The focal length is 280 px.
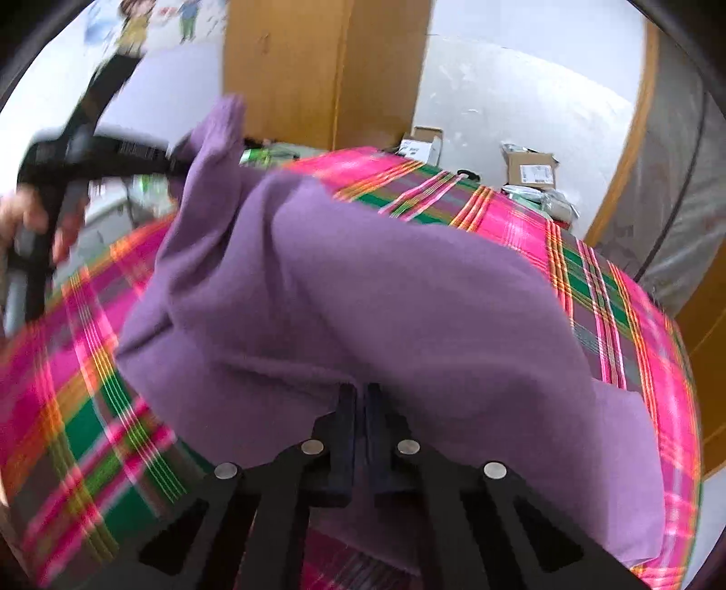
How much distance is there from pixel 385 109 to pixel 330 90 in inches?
12.28

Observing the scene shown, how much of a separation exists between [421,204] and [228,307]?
0.289 metres

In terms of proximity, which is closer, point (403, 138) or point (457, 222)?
point (457, 222)

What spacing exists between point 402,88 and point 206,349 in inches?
50.28

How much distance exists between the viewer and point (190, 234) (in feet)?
0.463

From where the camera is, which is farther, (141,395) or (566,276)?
(566,276)

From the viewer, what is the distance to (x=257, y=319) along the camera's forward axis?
5.22 inches

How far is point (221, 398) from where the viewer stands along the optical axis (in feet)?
0.403

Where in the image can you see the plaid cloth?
(82,409)

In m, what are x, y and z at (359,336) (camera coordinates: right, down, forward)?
(0.000, 0.008, 0.121)

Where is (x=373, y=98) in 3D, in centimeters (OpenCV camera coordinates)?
(4.9, -83.7, 81.6)

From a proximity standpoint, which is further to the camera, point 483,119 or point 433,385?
point 483,119

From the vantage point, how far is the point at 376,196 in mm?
332

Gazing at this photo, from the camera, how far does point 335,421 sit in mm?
92

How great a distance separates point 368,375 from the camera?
0.119 m

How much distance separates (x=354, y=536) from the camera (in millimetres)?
93

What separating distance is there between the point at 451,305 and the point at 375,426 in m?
0.064

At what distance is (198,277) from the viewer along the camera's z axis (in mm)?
141
